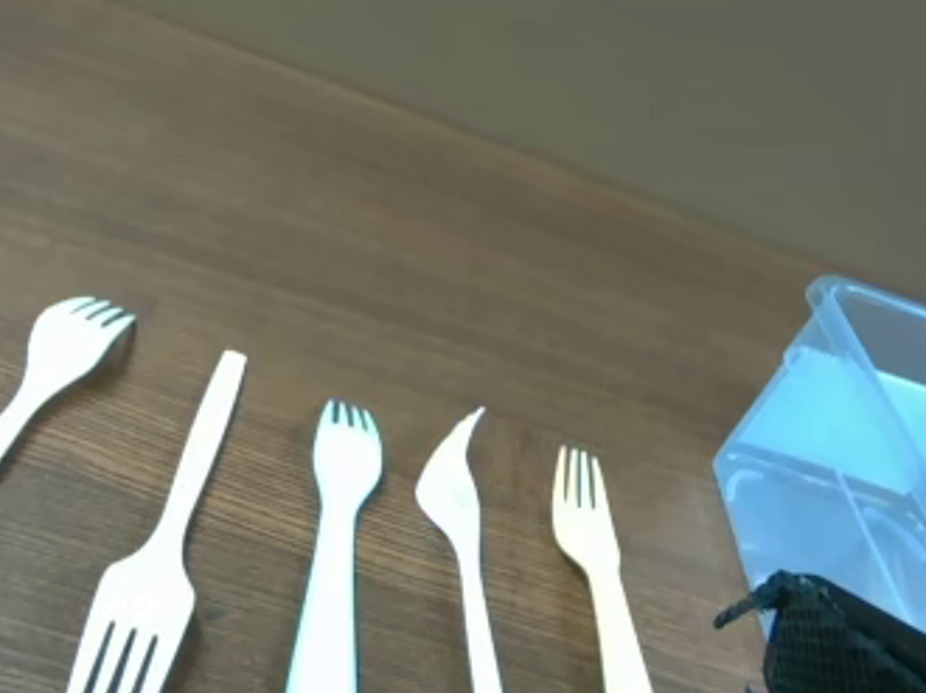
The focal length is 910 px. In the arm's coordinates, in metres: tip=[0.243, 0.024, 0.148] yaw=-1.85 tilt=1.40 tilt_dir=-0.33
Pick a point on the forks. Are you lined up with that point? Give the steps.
Forks: pixel (338, 590)
Where the gripper would land if it went straight down: below the image
Offset right in the image ≈ 0.052 m
Offset up in the image ≈ 0.123 m
Image right, in the arm's axes = (cos(yaw), sin(yaw)) = (cos(-1.85), sin(-1.85)) = (-0.276, -0.961)
Image up, in the arm's axes = (-sin(yaw), cos(yaw)) = (0.961, -0.276)
Move = offset right × image right + offset up × image up = 0.052 × (-0.276, -0.961) + 0.123 × (0.961, -0.276) = (0.104, -0.084) m
Goal = tip + move = (0.243, 0.024) + (0.104, -0.084) = (0.347, -0.060) m
Distance to move = √(0.104² + (-0.084)²) = 0.134 m
Lined up (within 0.02 m)? 0.134 ≥ 0.02, so no
